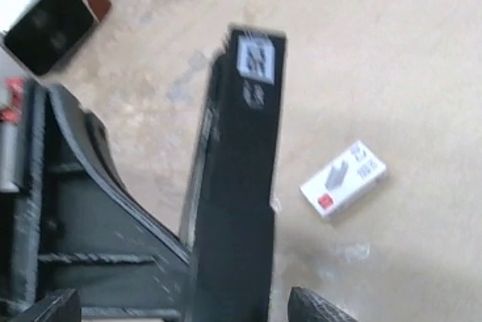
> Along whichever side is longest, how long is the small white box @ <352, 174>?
5.4 cm
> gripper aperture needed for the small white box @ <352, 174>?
3.1 cm
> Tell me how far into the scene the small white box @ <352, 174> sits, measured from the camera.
35.5 cm
